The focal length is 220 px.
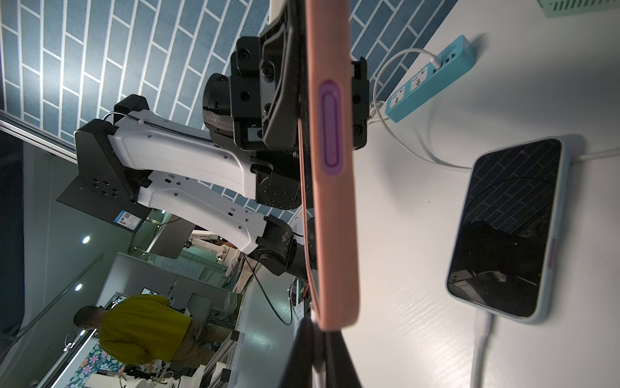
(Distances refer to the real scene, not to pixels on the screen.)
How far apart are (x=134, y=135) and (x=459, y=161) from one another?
41.6 cm

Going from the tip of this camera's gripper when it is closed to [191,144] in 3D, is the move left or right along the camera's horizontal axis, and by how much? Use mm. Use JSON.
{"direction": "left", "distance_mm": 158}

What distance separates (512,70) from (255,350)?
0.70 m

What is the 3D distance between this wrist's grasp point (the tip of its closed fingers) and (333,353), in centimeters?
3.3

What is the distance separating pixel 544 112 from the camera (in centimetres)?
21.6

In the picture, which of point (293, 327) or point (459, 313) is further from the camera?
point (293, 327)

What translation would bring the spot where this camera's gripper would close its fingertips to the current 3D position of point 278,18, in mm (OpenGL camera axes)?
(-19, 146, -28)

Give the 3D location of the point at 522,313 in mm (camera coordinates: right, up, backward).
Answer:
(157, -79, -161)

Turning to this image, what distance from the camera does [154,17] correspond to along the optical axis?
0.48 m

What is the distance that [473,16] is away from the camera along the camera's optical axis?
38.9 cm

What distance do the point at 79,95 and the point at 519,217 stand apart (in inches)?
35.44

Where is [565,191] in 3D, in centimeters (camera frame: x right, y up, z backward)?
(20.8, 0.6, -17.7)

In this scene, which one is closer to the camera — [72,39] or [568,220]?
[568,220]

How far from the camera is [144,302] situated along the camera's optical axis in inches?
76.20

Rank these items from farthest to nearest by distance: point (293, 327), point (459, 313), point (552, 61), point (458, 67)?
point (293, 327) > point (458, 67) > point (552, 61) > point (459, 313)

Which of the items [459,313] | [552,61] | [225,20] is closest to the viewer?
[459,313]

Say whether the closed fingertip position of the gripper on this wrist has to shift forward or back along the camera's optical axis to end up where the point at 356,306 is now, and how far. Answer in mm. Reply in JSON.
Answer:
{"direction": "back", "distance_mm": 38}

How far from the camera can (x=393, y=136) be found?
1.433ft

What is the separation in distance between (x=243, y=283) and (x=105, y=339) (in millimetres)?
1787

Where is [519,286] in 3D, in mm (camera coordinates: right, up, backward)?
(162, -64, -168)

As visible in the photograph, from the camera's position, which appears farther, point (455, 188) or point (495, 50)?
point (495, 50)

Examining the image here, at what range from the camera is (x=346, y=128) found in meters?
0.05

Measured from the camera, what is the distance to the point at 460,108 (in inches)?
12.45

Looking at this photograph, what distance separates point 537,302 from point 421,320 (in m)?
0.10

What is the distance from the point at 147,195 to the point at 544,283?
0.46 metres

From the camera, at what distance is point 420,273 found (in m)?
0.26

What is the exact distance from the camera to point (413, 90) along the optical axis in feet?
1.28
